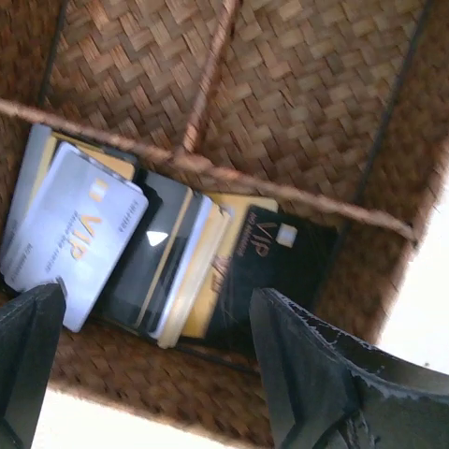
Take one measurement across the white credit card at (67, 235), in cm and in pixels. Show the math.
Real size ~ 5.8 cm
Edge pixels: (27, 213), (116, 262)
Size in the image = sqrt((116 - 27)**2 + (262 - 213)**2) = 102 px
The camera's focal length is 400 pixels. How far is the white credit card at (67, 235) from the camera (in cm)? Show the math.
Distance = focal length * real size / size in the image = 400 * 5.8 / 102 = 22.7 cm
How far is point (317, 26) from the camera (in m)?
0.216
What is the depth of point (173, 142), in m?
0.230
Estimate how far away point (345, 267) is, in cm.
21.3
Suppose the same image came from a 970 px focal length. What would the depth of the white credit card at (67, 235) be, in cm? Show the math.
Distance = focal length * real size / size in the image = 970 * 5.8 / 102 = 55.2 cm
